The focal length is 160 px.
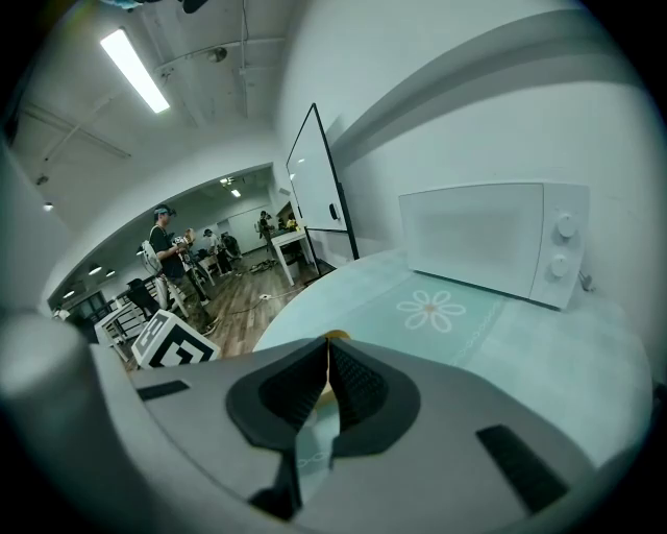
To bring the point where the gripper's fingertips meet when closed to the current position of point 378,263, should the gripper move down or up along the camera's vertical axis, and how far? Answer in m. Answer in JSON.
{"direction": "up", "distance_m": 0.058}

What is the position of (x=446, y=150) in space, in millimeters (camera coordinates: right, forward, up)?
(502, 517, 506)

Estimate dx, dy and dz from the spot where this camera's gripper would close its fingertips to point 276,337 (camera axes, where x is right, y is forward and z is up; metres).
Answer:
(-0.148, 0.289, -0.147)

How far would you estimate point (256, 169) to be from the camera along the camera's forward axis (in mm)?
2456

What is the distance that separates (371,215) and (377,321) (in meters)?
1.038

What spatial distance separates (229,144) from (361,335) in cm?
334.5

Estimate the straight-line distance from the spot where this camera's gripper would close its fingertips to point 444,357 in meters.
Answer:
0.251

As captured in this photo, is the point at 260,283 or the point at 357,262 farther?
the point at 260,283

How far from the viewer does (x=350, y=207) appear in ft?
4.735

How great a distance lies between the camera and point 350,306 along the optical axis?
43.9cm

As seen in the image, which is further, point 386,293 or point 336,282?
point 336,282

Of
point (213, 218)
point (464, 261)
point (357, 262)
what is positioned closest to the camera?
point (464, 261)

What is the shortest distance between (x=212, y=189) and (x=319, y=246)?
13.594ft

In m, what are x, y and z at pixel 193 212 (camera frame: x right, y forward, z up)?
(-4.294, 3.756, 1.609)

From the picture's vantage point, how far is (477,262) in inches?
11.52

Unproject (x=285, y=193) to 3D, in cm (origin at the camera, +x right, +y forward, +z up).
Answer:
(-89.2, 270.0, 131.7)

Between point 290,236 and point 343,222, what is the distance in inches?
63.70

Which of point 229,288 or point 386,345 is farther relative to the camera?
point 229,288

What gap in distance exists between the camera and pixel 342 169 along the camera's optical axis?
131.2 centimetres

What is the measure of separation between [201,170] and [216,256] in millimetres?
2930

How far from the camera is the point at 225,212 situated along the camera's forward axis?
13.672 feet

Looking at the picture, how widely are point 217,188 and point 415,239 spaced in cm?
563.8

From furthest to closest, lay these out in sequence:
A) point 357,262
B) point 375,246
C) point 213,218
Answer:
point 213,218 → point 375,246 → point 357,262

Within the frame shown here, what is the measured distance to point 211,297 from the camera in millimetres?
2950

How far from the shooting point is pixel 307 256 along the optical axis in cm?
312.2

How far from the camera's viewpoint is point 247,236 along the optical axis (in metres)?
4.553

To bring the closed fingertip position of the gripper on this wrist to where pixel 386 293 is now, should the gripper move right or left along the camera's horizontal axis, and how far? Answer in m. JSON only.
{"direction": "right", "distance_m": 0.162}
